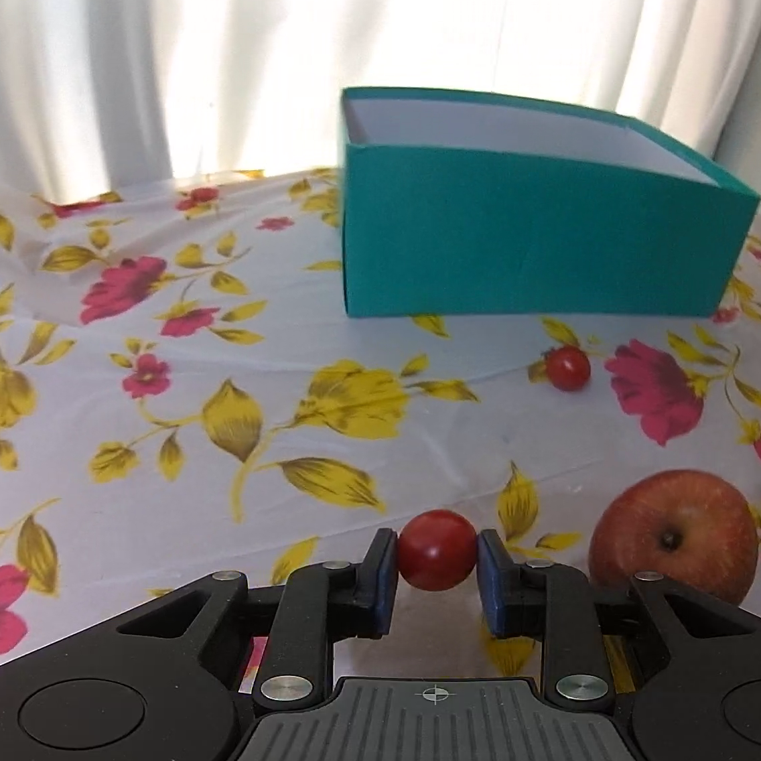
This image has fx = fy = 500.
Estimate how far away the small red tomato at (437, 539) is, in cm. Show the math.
Actual size ~ 2.2 cm
Endpoints: (437, 510), (437, 590)
Apparent size = 590 - 510 = 80 px
Distance = focal length * actual size / apparent size = 500 * 2.2 / 80 = 13.8 cm
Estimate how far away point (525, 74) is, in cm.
46.8
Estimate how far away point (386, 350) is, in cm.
28.1
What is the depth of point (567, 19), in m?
0.414
